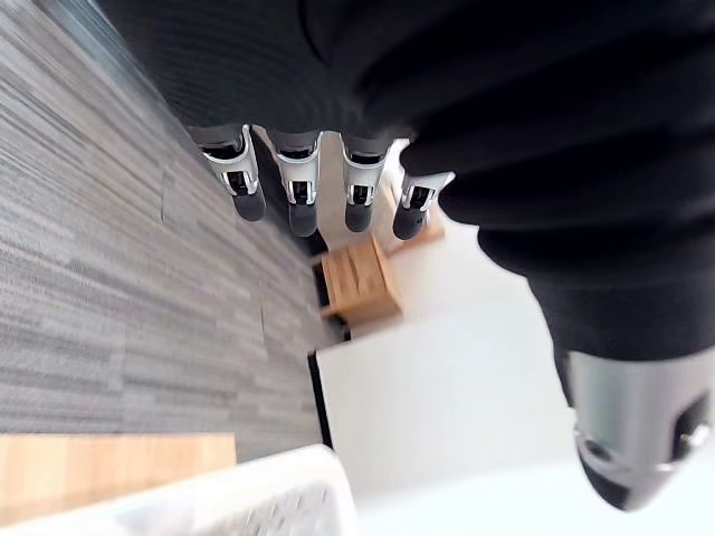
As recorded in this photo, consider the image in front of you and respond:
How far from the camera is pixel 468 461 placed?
1.151 m

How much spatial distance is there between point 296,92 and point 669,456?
14.1cm

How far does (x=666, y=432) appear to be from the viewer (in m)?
0.095

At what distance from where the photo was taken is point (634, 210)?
0.170ft

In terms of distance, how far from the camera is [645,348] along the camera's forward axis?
3.11 inches

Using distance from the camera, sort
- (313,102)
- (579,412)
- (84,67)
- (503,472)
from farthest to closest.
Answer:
(503,472)
(84,67)
(579,412)
(313,102)

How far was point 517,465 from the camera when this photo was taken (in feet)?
3.597

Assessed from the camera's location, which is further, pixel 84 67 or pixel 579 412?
pixel 84 67

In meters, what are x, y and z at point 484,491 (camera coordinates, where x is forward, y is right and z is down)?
(1.072, 0.373, 0.673)

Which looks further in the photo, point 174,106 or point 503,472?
point 503,472

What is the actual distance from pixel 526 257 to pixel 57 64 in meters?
1.147

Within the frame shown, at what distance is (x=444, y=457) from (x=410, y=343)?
0.430m

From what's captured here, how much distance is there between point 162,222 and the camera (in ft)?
2.946

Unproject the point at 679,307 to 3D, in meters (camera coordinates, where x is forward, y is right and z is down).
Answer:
(0.068, 0.063, 0.006)

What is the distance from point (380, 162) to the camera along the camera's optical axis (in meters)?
0.144

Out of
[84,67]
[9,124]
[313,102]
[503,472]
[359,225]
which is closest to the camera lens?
[313,102]

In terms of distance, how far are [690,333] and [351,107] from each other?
0.282 feet

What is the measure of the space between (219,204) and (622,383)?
1207mm

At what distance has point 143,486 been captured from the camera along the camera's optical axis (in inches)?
7.50

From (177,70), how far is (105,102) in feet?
3.611

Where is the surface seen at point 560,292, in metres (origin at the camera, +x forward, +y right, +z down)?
(0.077, 0.044, 0.003)

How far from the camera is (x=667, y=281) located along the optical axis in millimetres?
63

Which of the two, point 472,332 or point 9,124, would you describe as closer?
point 9,124
